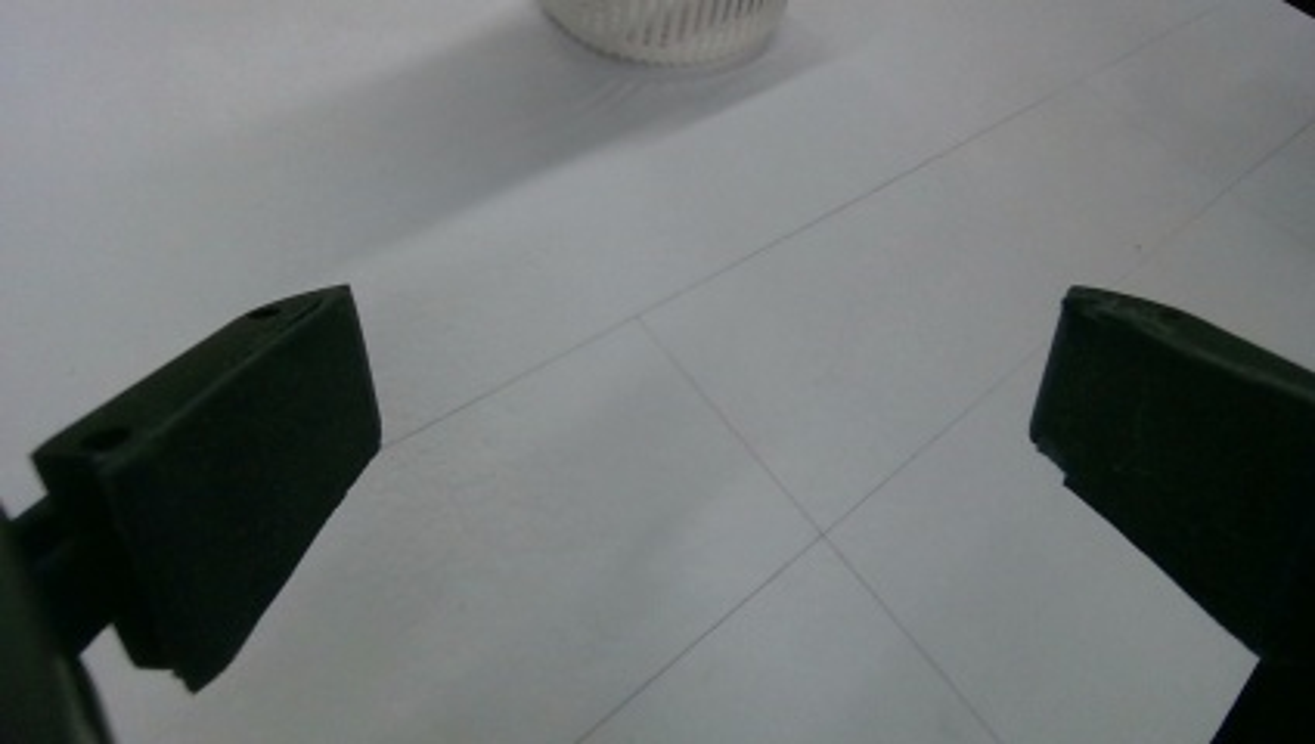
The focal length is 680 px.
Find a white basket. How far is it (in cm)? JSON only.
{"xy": [659, 32], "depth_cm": 28.7}
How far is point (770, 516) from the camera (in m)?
0.202
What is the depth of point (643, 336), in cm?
22.8
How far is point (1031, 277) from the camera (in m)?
0.277
